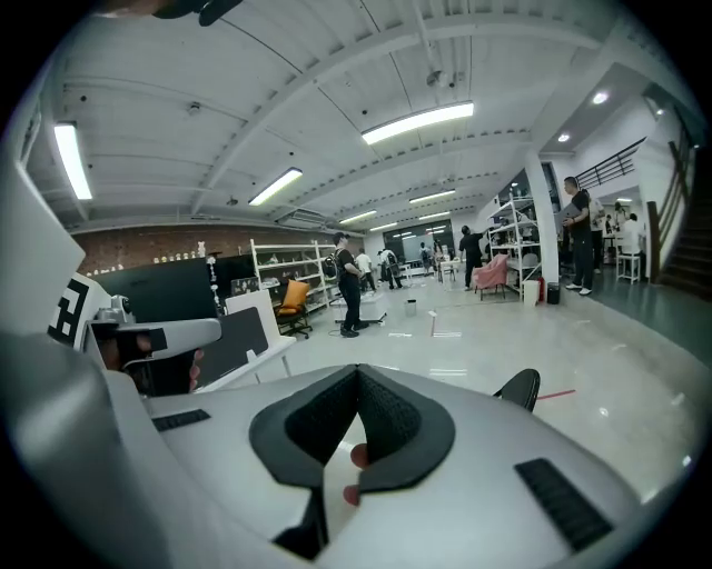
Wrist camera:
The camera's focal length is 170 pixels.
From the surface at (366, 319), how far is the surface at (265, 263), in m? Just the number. 2.59
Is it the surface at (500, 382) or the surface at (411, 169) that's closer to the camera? surface at (500, 382)
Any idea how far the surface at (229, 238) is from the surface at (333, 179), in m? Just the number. 2.53
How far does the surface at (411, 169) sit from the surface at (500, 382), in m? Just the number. 3.82
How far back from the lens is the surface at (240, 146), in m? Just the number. 1.30
